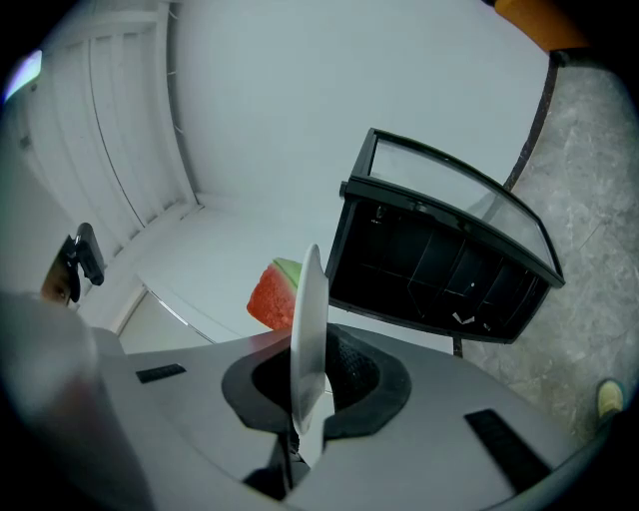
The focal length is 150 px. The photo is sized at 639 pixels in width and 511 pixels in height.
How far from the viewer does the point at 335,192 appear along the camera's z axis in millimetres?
990

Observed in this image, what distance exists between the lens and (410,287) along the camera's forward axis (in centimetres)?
63.6

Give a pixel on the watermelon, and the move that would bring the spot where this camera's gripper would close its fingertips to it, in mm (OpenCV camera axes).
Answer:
(275, 293), offset (-31, -18, 14)

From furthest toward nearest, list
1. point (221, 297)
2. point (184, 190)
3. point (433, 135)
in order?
1. point (184, 190)
2. point (221, 297)
3. point (433, 135)

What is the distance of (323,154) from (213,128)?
0.860 metres

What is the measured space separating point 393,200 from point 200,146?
1490 millimetres

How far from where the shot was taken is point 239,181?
3.524 ft

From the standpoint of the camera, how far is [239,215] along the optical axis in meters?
1.314

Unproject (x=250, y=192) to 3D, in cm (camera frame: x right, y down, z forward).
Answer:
(-58.0, -49.2, 113.4)

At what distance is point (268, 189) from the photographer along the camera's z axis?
3.555 feet

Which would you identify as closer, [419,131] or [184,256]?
[419,131]

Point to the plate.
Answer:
[311,308]

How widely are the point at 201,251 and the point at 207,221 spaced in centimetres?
38.1

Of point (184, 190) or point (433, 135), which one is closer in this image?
point (433, 135)

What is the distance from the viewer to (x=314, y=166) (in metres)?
0.893

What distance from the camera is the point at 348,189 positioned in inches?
11.82

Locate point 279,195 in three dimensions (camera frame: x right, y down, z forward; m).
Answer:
(-0.319, -0.436, 1.102)

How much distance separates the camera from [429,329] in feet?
1.427

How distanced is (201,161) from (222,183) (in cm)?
28.3
